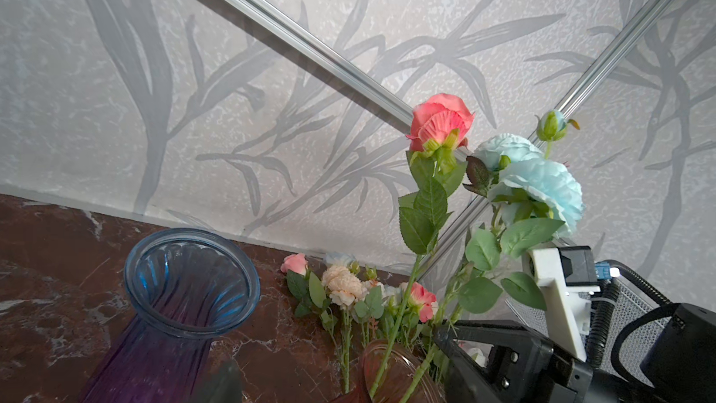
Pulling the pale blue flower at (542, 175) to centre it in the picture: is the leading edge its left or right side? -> left
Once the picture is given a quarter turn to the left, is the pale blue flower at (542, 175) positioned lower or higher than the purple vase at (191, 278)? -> higher
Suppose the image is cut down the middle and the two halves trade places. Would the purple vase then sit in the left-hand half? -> no
